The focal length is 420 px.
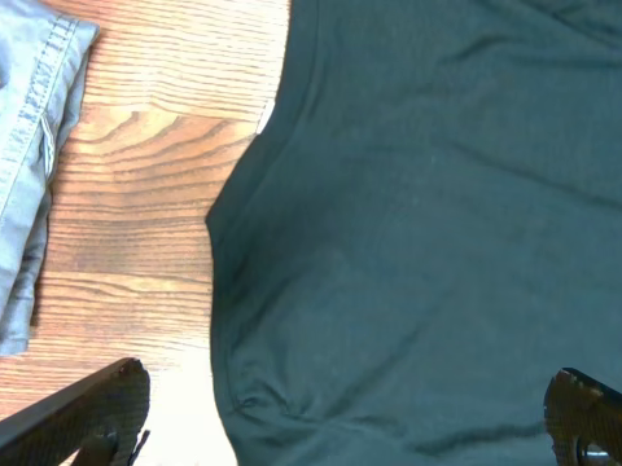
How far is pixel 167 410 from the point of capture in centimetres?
35.7

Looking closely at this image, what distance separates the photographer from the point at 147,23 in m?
0.30

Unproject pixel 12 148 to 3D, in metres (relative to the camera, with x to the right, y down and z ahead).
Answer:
(-0.174, -0.050, 0.262)

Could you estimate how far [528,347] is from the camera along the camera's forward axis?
0.37 meters

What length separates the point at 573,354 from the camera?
0.37 metres

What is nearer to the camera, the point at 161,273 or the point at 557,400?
the point at 557,400

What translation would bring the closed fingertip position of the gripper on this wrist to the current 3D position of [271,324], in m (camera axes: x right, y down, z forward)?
(-0.039, 0.040, 0.252)

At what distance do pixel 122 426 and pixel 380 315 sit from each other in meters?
0.28

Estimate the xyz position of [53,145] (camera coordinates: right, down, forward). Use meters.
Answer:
(-0.160, -0.055, 0.278)

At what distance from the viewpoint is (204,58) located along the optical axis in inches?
12.13

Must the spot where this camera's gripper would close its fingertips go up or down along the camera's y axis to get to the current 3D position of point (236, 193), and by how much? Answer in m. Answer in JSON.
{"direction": "up", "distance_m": 0.064}

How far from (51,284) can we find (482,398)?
37.1 centimetres

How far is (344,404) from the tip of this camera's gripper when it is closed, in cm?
29.3

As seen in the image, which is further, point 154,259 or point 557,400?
point 154,259

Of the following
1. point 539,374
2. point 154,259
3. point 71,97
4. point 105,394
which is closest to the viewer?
point 105,394

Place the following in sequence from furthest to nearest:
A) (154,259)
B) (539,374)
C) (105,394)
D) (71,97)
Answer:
(539,374) → (154,259) → (71,97) → (105,394)

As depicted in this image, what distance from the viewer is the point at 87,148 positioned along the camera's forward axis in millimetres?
316

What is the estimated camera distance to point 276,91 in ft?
1.03

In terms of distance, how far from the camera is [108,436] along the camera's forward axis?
85 mm

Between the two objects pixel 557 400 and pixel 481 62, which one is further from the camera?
pixel 481 62

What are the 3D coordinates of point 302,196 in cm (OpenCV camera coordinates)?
(-0.6, -2.9, 33.0)

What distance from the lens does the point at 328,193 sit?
33.0 centimetres

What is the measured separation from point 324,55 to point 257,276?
0.18 m

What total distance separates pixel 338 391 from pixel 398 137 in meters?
0.22

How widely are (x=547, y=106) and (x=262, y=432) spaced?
1.193 feet

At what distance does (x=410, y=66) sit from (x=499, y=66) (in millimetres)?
73

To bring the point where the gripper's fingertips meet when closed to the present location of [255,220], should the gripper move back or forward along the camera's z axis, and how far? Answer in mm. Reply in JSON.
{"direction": "forward", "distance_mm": 237}
